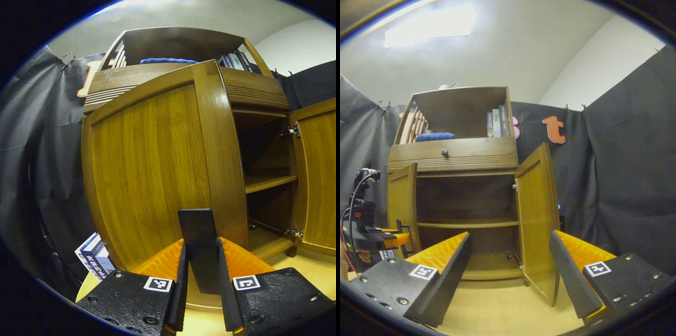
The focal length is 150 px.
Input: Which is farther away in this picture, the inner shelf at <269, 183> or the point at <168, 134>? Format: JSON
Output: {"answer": "inner shelf at <269, 183>"}
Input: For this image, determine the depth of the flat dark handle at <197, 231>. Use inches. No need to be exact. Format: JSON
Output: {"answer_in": 5}
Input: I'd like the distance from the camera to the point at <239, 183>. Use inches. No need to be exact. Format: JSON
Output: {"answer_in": 5}
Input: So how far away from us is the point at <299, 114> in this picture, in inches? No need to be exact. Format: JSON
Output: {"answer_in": 10}
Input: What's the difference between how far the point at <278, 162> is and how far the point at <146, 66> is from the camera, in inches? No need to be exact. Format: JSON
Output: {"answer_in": 5}
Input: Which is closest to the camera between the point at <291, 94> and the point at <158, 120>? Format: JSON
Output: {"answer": "point at <158, 120>"}
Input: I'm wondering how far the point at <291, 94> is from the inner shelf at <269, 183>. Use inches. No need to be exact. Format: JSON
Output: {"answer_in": 43}
